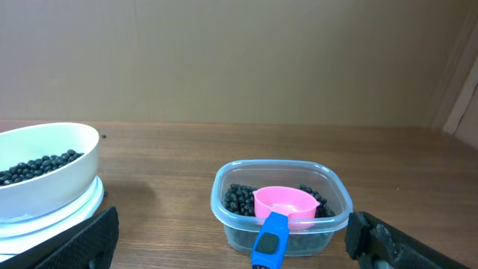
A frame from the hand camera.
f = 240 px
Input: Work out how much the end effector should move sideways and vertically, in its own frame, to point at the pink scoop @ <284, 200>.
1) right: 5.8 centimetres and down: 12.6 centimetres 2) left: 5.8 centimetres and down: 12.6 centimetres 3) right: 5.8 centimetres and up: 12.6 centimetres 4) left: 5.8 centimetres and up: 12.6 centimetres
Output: 1
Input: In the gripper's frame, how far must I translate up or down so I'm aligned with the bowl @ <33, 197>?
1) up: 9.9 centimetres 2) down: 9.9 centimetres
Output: 2
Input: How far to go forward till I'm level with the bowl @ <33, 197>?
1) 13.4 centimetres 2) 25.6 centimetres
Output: 1
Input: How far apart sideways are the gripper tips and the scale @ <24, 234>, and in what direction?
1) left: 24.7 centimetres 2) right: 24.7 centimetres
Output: 1
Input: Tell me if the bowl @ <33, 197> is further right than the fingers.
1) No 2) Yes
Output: 1
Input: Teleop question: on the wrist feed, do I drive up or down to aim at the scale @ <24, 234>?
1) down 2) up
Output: 1
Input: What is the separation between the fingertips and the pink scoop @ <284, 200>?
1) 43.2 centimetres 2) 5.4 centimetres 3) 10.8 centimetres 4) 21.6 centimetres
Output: 4
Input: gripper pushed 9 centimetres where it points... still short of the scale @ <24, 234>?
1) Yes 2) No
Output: 1
